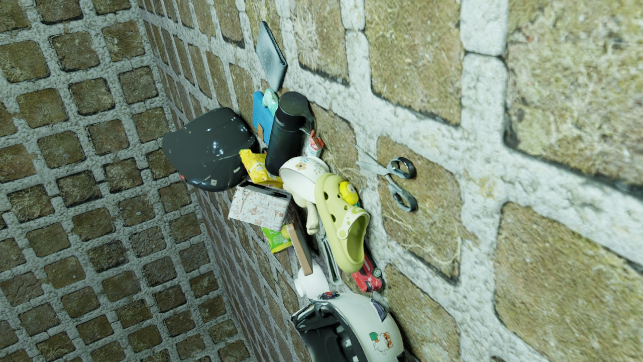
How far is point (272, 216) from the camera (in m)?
1.062
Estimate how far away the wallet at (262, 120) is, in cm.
113.2
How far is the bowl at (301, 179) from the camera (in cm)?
92.3
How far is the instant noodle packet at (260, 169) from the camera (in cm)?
113.5
